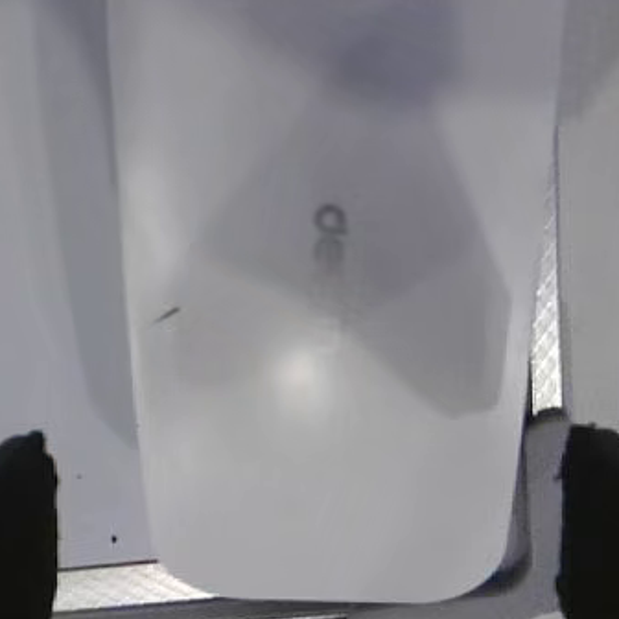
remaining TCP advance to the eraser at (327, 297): 2.2 centimetres
